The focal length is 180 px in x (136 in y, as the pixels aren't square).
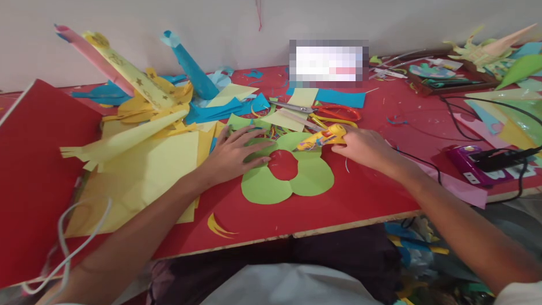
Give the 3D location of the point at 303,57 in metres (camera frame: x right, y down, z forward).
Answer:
(0.085, -0.327, 0.436)

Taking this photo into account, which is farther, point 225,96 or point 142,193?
point 225,96

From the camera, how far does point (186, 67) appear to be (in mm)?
370

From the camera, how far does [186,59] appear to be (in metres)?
0.353

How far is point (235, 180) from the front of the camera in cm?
37.3

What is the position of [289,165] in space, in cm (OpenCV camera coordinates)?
(3.8, 3.4, 37.8)

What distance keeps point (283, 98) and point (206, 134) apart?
0.231 meters

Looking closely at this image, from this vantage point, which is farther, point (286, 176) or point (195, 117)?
point (195, 117)

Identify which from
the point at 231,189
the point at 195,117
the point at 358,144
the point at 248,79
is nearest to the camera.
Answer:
the point at 358,144

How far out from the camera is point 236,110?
45.2cm

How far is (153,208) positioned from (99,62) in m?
0.392

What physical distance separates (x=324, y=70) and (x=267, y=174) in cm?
39.4

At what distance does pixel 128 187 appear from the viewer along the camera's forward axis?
37.8cm

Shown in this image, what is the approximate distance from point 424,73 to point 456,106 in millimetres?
156

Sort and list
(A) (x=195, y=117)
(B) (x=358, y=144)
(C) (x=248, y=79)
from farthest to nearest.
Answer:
(C) (x=248, y=79), (A) (x=195, y=117), (B) (x=358, y=144)

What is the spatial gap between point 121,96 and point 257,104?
377mm

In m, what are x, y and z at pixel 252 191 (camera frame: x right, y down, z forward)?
(-0.034, 0.097, 0.360)

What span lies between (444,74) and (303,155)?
0.558 meters

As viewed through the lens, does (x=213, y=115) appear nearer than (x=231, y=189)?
No

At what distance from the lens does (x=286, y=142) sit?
1.312 ft

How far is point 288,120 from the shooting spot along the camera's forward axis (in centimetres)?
41.7

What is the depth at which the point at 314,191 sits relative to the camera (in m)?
0.354

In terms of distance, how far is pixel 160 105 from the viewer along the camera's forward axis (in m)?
0.441
